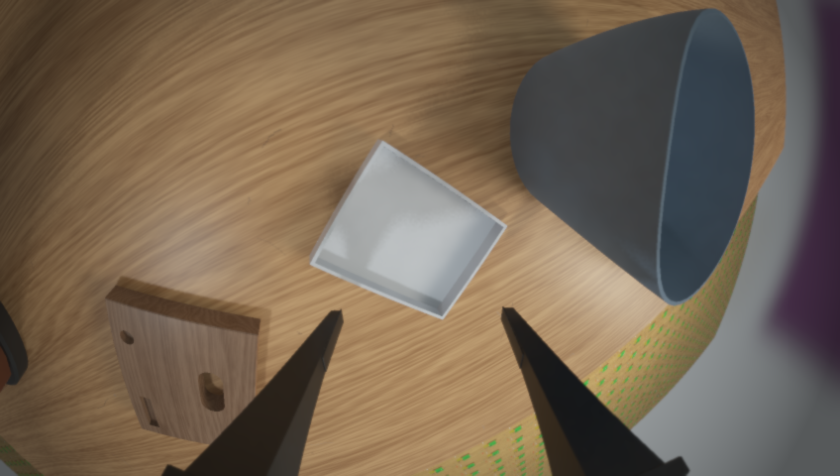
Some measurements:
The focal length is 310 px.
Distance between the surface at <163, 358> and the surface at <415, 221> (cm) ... 15.4
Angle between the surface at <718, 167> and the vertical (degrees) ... 6
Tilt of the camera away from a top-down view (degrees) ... 29
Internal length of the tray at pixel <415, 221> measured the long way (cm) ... 7.6
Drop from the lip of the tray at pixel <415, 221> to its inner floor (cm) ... 0.8
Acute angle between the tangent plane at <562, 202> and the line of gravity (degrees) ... 9
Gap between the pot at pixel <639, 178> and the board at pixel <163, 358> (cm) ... 15.2
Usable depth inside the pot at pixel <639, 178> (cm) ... 9.3
